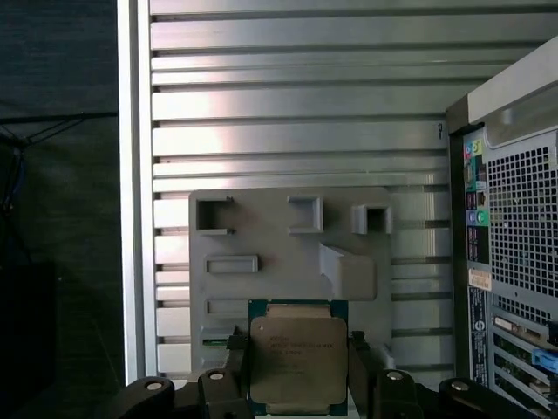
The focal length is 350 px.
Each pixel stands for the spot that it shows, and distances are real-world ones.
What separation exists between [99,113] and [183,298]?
3.429 feet

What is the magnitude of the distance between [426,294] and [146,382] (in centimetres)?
34.7

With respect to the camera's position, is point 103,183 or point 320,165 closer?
point 320,165

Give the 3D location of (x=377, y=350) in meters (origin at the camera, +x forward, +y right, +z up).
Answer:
(0.368, 0.107, -0.147)

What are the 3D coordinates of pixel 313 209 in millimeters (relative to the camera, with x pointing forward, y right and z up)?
(371, 38, 3)

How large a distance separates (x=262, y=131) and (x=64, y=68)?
123.4 cm

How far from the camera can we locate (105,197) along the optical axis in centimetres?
123.6

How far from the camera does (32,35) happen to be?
1.253 metres

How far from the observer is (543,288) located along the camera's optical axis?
0.856ft

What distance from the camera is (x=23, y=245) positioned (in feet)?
3.971

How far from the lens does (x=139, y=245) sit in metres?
0.386

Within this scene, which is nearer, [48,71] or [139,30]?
[139,30]

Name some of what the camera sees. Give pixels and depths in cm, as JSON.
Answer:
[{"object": "grey holder tray", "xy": [289, 252], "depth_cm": 37.5}, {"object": "cpu", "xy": [296, 361], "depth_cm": 15.1}]

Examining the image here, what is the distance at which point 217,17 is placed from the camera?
386 millimetres

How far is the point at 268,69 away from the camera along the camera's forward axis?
38.5 centimetres

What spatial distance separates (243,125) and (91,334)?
3.817ft

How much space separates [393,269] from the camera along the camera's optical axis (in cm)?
38.1

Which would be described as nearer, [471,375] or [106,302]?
[471,375]
